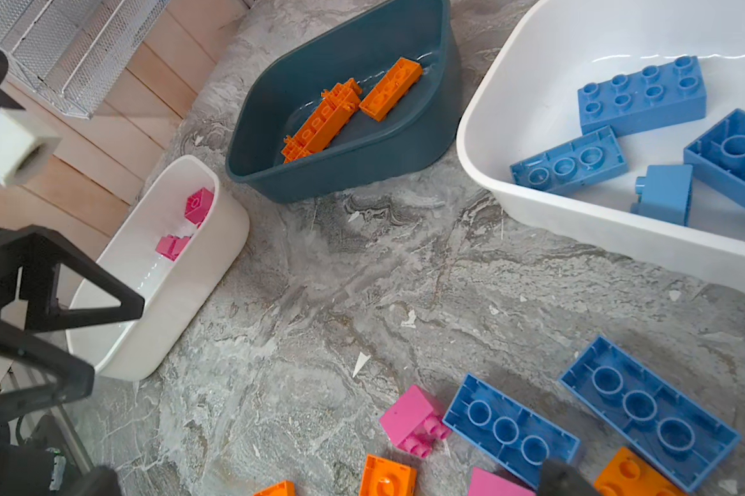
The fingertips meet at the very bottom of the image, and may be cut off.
Where does the oblong orange brick sit, left or right, with respect to the gripper? Right.
Tell me how far into the scene the oblong orange brick sits, measured from the camera. I need it in cm. A rough figure will do. About 43 cm.
Point the gripper at the oblong orange brick: going by the camera picture, up or down? Up.
